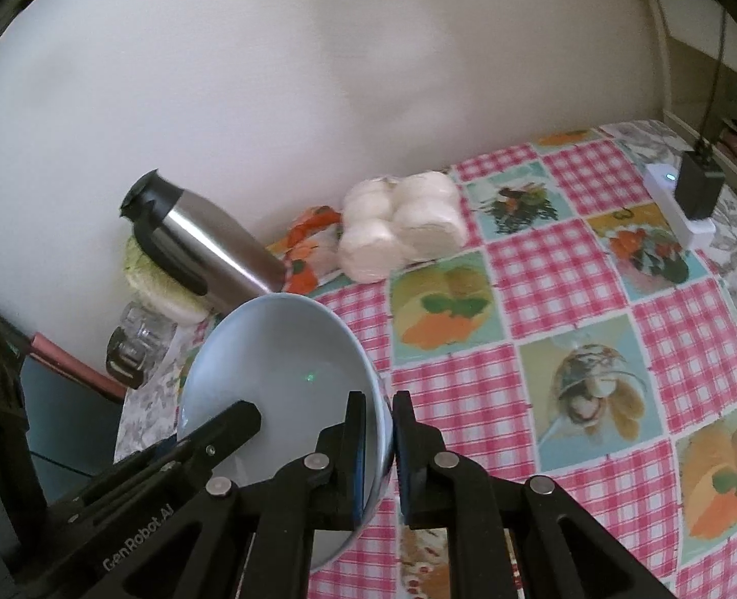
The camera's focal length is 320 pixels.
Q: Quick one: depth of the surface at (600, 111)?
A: Estimated at 34.2 cm.
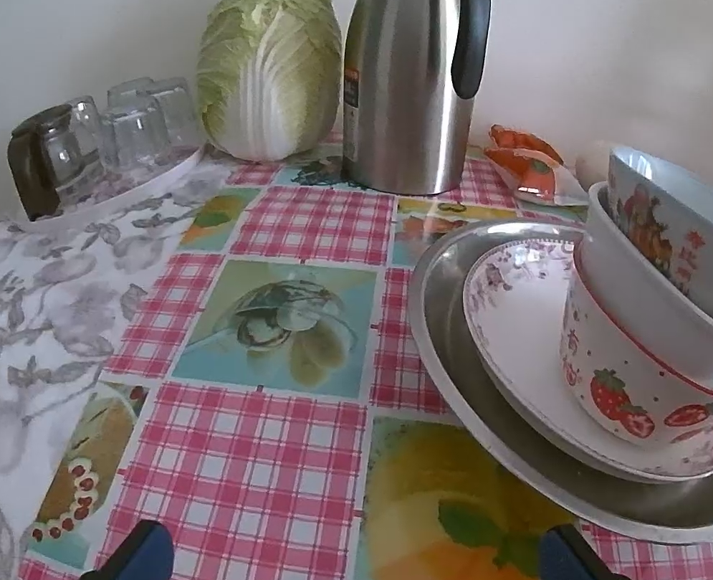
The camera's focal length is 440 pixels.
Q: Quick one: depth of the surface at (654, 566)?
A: Estimated at 15.7 cm.
